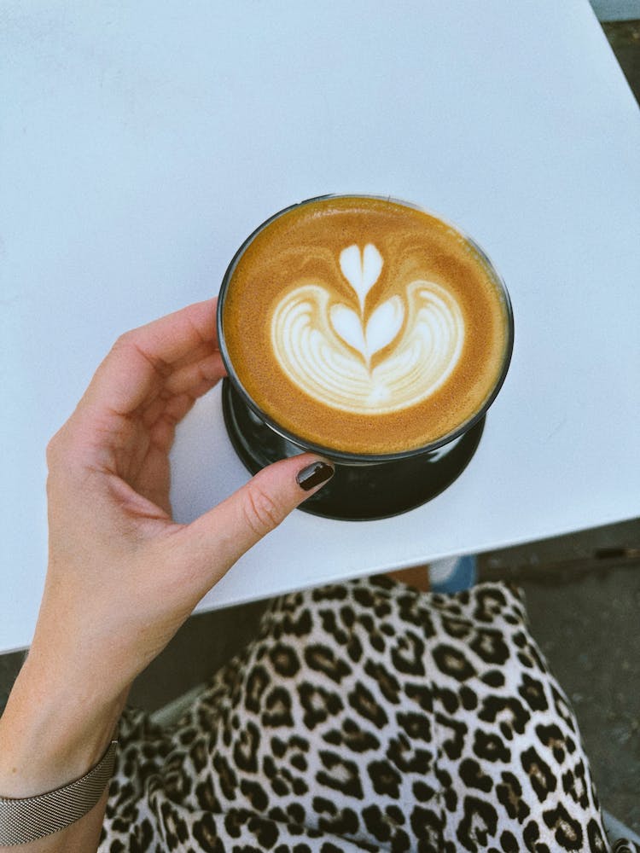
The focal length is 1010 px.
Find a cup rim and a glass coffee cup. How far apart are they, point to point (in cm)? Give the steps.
Cup rim: pixel (346, 454), depth ≈ 30.4 cm
Glass coffee cup: pixel (363, 349), depth ≈ 32.5 cm
Offset in the image plane ≈ 3.4 cm
Depth offset = 32.5 - 30.4 = 2.1 cm
Total distance = √(offset in the image plane² + depth offset²) = √(3.4² + 2.1²) = 4.0 cm
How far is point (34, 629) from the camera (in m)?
0.341
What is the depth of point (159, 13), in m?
0.397
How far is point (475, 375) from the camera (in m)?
0.320
